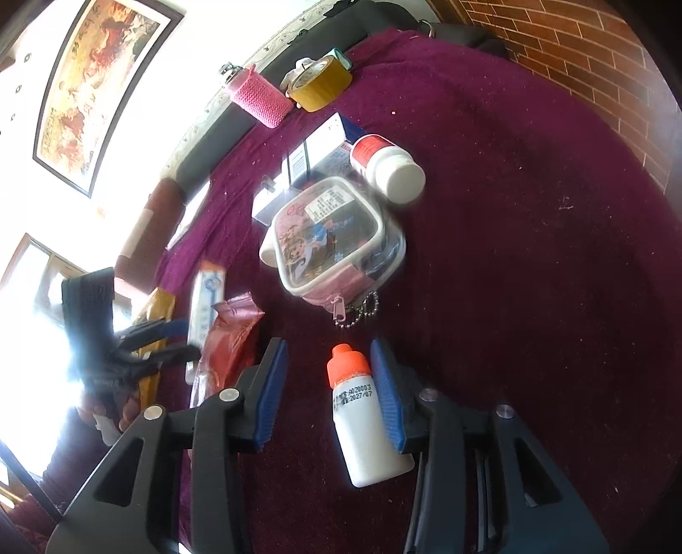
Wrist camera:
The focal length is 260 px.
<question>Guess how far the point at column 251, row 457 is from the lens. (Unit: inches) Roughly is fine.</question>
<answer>6 in.</answer>
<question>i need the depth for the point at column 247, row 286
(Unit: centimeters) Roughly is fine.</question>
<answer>25 cm.</answer>
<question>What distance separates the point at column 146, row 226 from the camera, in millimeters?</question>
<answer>1431 mm.</answer>
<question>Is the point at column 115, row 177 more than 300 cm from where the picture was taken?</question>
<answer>Nope.</answer>
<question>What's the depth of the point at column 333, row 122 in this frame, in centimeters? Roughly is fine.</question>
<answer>18 cm.</answer>
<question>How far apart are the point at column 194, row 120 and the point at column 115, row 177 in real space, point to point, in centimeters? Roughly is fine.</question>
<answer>96 cm.</answer>
